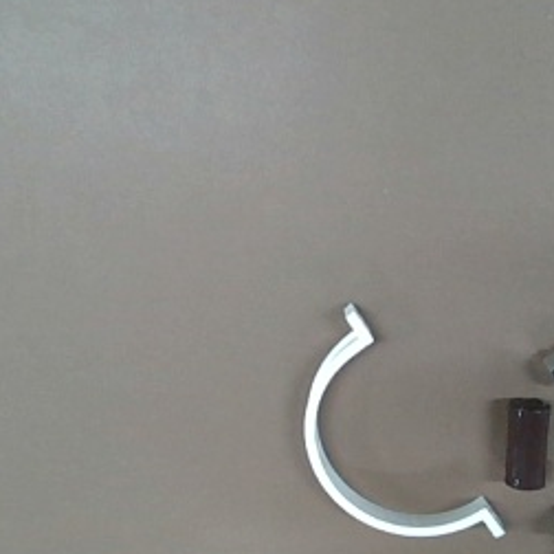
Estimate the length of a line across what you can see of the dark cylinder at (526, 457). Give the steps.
Physical span ≈ 6.5 cm
Edges: (525, 489), (530, 399)
Span in the image = √((530 − 525)² + (489 − 399)²) = 90 px
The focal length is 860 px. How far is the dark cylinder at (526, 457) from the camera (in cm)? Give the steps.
Depth = focal length × physical span / span in the image = 860 × 6.5 / 90 = 62.1 cm
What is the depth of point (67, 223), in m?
0.608
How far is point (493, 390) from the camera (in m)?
0.616
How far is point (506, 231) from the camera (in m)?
0.590
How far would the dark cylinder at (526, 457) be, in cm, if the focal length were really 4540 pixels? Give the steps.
Depth = focal length × physical span / span in the image = 4540 × 6.5 / 90 = 327.9 cm
